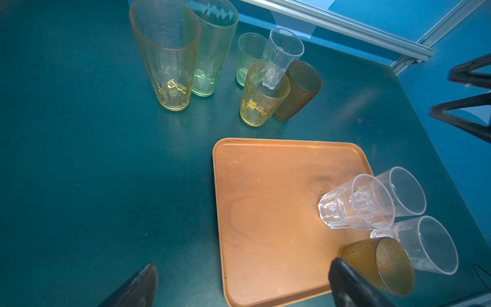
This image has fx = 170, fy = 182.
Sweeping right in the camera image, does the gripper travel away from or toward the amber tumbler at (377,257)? toward
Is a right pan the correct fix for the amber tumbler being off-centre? yes
